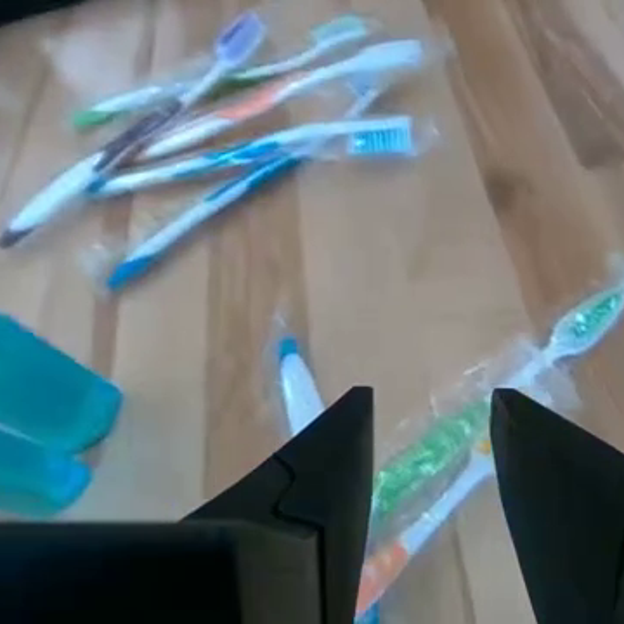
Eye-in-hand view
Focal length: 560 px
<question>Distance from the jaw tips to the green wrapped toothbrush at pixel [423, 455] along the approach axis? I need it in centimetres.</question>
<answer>7.3 cm.</answer>
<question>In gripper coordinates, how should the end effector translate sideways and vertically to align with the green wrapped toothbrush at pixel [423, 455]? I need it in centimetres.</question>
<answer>0.5 cm to the right; 6.1 cm down.</answer>
